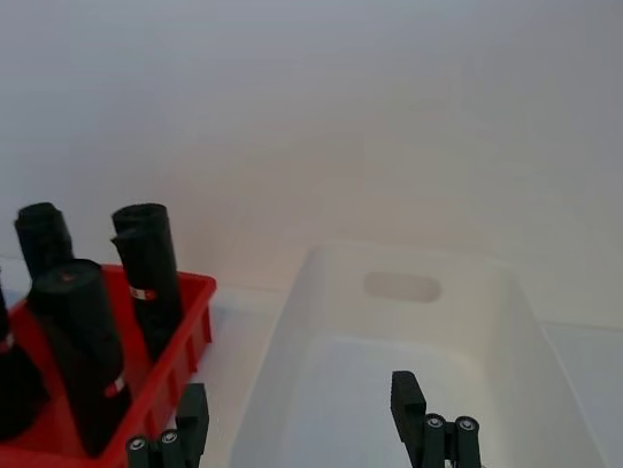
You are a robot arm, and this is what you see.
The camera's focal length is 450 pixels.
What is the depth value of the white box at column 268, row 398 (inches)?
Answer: 12.3 in
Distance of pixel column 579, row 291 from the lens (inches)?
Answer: 20.6 in
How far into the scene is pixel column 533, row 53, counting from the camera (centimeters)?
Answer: 43.2 cm
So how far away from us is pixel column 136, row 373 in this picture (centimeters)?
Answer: 43.6 cm
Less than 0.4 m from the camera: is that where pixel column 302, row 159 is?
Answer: no
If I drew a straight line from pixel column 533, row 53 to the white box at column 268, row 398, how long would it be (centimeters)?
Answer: 38.7 cm
